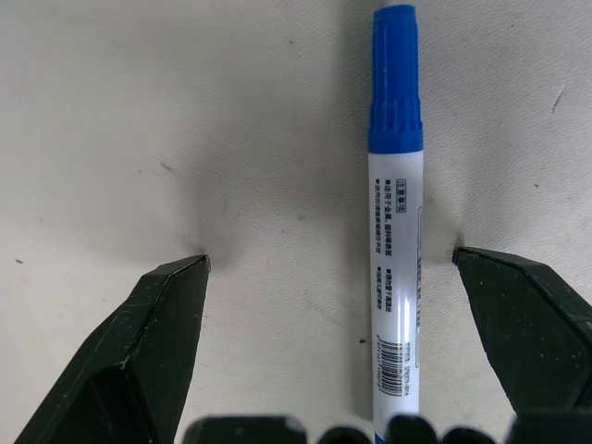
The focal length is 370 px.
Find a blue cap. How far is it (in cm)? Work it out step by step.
Pixel: (395, 131)
Edges: (373, 79), (418, 79)
Size in pixels = 418 - 373 = 45 px
Real size ≈ 1.0 cm
Depth = focal length × real size / size in pixels = 370 × 1.0 / 45 = 8.2 cm
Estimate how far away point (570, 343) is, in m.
0.06
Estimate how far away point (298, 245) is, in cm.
10.7
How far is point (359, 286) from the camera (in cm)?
11.1
